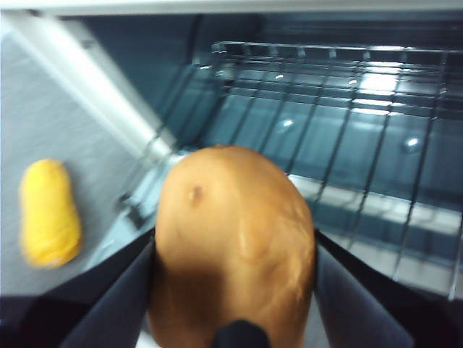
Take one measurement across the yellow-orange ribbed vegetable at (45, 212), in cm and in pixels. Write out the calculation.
Actual size ≈ 5.1 cm
Opposite edges: (22, 213), (77, 212)
Size in the image = √((77 - 22)² + (213 - 212)²) = 55 px
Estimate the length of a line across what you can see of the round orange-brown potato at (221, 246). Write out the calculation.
Actual size ≈ 5.1 cm
Opposite edges: (156, 246), (314, 246)
Size in the image = 314 - 156 = 158 px
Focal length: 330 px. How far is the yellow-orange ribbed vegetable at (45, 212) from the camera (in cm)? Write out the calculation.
Depth = focal length · actual size / size in the image = 330 · 5.1 / 55 = 30.6 cm
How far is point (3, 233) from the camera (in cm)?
36.3
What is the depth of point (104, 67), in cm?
19.2
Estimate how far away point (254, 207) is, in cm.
9.4
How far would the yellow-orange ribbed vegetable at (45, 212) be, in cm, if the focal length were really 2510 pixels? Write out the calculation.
Depth = focal length · actual size / size in the image = 2510 · 5.1 / 55 = 232.7 cm
